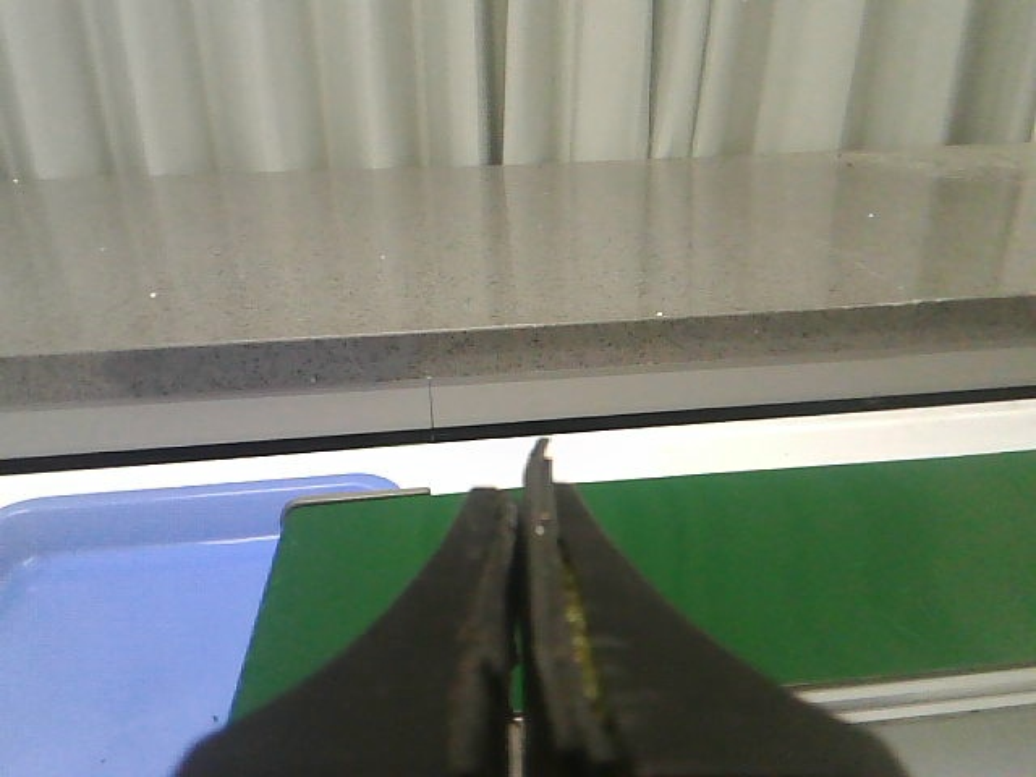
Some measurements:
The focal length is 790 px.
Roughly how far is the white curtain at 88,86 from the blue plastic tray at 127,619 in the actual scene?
34 inches
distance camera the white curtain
42 inches
